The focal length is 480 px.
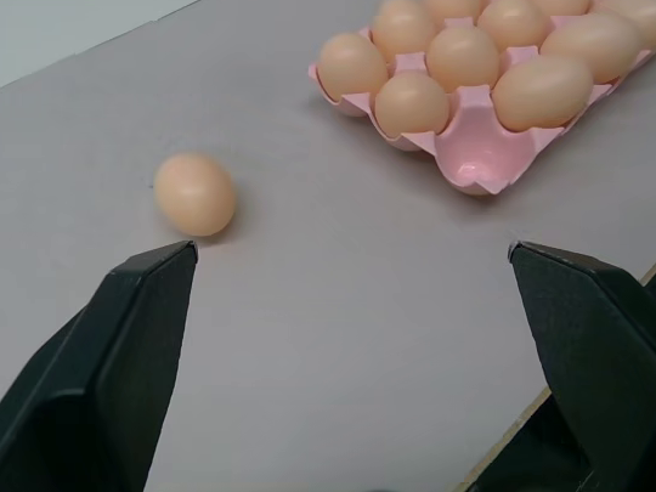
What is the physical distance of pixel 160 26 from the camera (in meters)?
0.367

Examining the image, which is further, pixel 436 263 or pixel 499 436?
pixel 436 263

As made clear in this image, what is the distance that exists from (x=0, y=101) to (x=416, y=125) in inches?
11.30

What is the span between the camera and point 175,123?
298mm

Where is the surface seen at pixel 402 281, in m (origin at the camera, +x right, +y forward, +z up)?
(0.035, 0.226, -0.016)

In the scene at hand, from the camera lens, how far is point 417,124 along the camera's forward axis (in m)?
0.243

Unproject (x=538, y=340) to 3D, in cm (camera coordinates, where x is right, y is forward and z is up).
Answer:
(4.1, 9.4, -1.8)

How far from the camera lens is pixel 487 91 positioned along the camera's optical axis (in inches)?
9.97

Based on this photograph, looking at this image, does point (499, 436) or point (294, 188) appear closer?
point (499, 436)

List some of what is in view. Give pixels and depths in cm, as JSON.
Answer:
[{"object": "carton", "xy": [473, 159], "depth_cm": 26.3}, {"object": "loose egg", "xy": [196, 193], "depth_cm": 22.2}]

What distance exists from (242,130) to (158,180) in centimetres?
8.1

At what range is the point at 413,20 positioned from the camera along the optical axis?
0.912 ft

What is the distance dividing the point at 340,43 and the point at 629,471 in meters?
0.245

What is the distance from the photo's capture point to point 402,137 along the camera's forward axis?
0.245 meters

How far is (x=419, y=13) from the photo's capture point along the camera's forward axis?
0.921 ft

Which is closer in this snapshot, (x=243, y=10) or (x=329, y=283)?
(x=329, y=283)

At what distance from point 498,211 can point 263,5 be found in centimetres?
26.1

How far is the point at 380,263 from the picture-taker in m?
0.233
